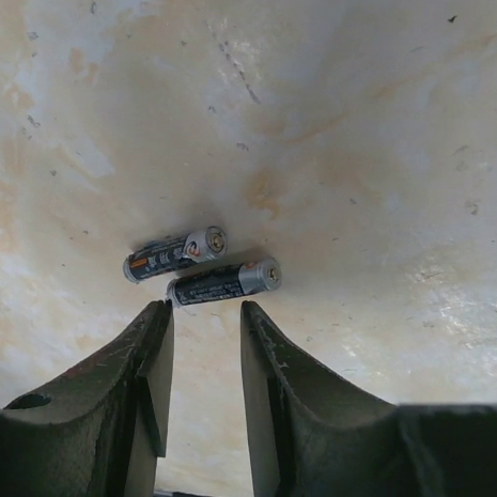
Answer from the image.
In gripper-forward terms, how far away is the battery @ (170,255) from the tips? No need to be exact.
about 1 cm
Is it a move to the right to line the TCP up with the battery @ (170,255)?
no
